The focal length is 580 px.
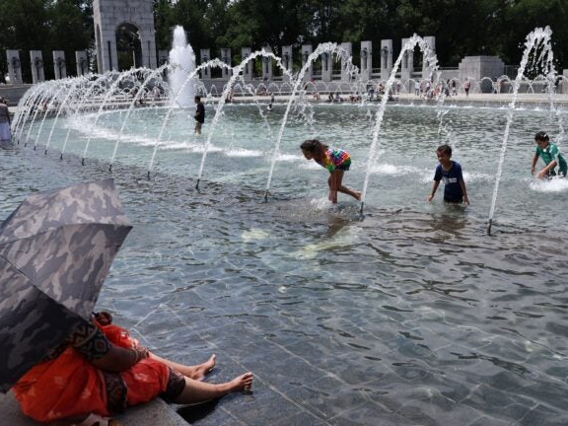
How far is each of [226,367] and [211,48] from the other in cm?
7867

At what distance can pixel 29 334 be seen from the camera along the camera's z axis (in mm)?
2907

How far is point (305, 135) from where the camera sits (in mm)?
22680

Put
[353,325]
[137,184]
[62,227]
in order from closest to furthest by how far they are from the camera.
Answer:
1. [62,227]
2. [353,325]
3. [137,184]

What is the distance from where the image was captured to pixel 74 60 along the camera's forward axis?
7330cm

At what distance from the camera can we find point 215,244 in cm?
823

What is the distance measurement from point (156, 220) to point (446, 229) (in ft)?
15.3

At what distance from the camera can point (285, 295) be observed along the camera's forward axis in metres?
6.33

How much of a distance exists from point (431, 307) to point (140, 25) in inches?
2292

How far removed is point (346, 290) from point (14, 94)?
157 ft

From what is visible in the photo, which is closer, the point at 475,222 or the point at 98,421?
the point at 98,421

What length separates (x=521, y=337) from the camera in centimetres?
523

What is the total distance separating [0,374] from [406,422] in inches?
105

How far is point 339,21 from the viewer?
70.5 metres

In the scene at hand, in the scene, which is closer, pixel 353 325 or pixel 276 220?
pixel 353 325

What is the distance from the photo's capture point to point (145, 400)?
3.84 meters

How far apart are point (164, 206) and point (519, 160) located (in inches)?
375

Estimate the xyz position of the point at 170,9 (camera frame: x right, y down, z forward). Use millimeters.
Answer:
(-15129, -27031, 76431)

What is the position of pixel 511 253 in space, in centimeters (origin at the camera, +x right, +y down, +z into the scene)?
(292, 53, 750)

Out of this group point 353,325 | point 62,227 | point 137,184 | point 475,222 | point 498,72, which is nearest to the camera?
point 62,227

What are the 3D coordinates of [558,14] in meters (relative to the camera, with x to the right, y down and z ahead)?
(30.44, -22.04, 64.82)

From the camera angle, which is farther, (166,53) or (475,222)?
(166,53)

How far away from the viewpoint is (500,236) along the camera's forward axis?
327 inches
